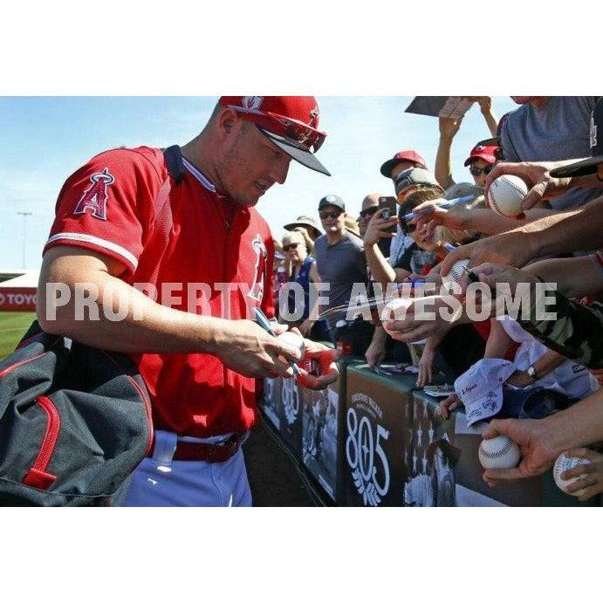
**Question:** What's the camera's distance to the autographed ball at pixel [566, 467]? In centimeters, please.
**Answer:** 132.8

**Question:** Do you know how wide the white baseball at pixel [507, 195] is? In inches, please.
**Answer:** 2.8

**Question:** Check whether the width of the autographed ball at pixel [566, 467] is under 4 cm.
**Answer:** No

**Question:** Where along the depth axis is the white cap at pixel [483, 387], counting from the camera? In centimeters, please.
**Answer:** 158.7

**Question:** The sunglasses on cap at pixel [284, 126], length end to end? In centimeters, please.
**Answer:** 17.9

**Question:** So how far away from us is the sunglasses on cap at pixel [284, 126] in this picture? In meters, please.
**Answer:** 1.432

